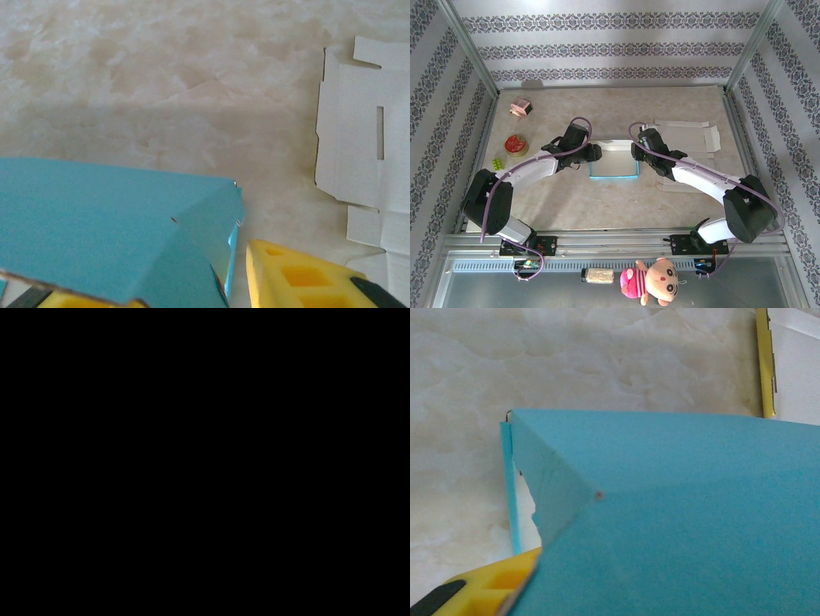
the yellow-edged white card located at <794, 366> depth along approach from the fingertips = 28.3 centimetres
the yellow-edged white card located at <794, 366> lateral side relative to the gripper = Right
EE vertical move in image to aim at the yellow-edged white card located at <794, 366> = Up
